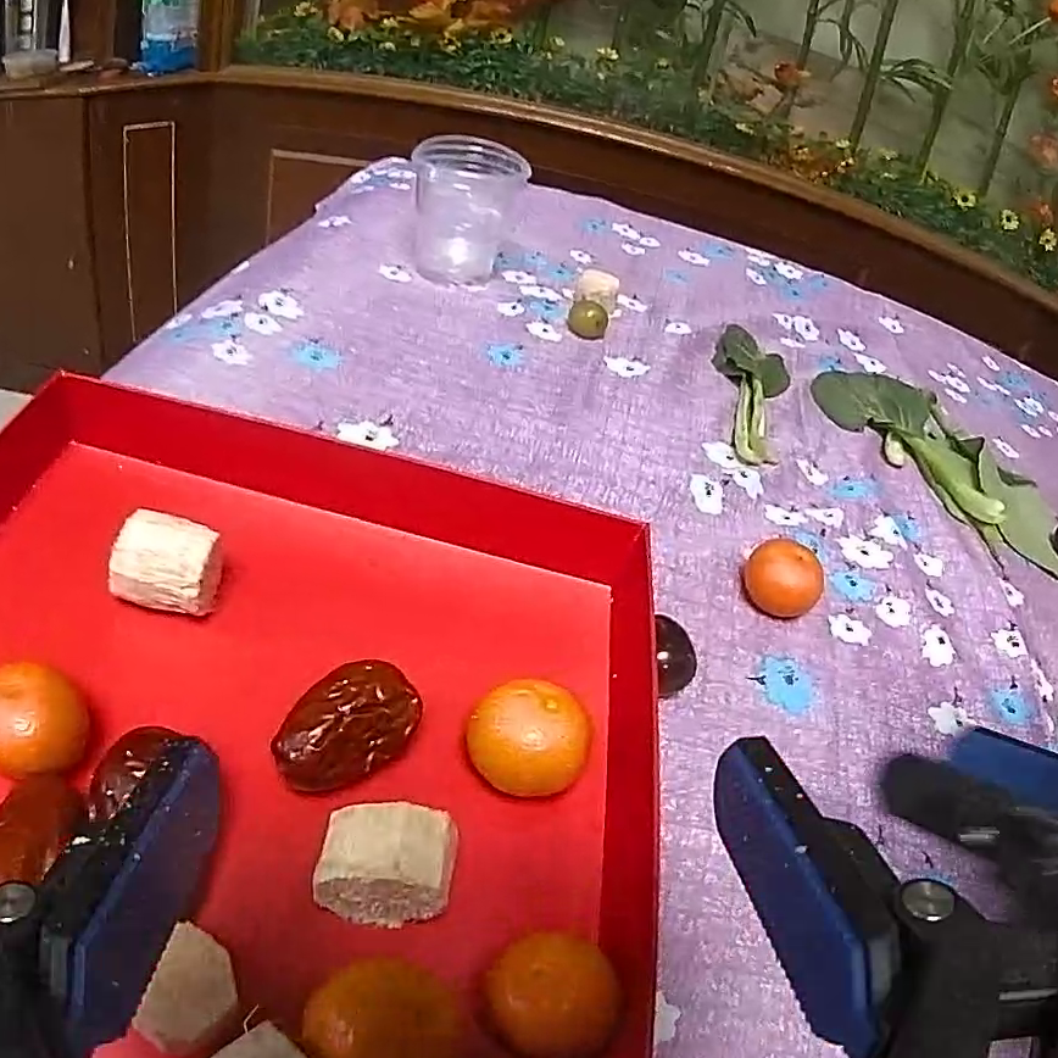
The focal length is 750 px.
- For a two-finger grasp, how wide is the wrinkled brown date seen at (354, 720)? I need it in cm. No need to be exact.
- 3 centimeters
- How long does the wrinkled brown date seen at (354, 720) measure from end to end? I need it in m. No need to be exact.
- 0.04 meters
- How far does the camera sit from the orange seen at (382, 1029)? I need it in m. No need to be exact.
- 0.13 meters
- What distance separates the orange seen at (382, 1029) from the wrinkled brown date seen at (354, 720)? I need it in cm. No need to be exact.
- 8 centimeters
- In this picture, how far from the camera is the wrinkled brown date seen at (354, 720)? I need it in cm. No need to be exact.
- 19 centimeters
